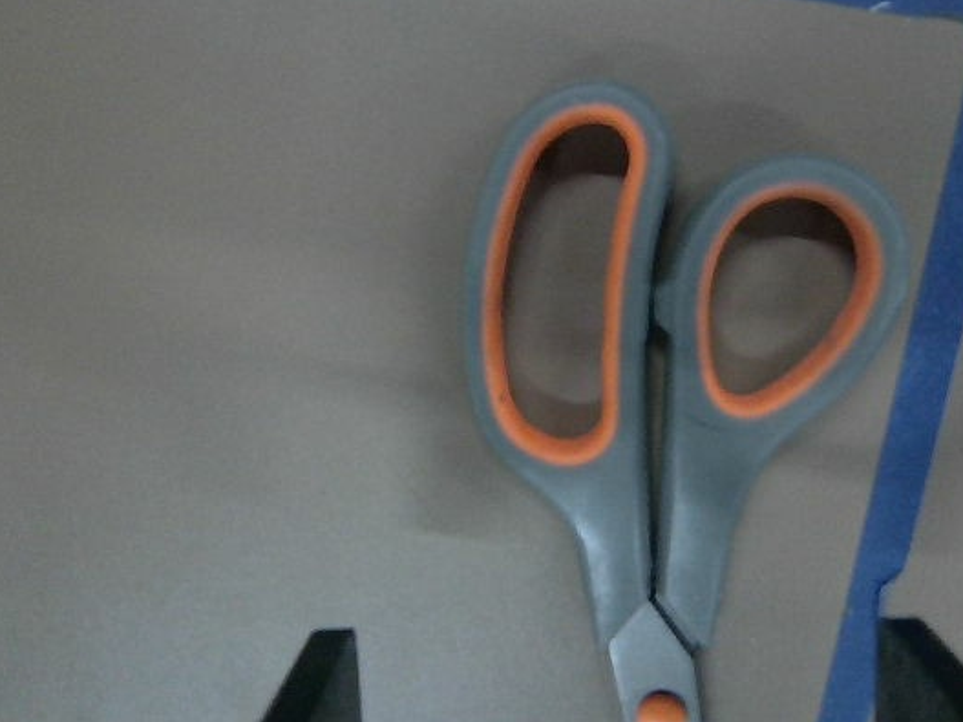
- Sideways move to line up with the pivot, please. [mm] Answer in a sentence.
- That's 11 mm to the right.
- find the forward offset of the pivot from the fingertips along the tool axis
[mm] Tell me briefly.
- 5 mm in the pointing direction.
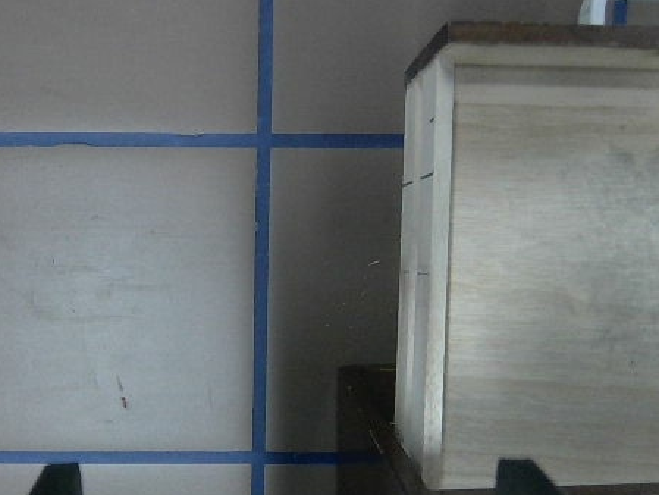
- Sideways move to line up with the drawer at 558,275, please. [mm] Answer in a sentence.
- That's 159 mm to the right.
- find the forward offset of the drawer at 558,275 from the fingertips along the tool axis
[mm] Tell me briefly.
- 229 mm in the pointing direction.
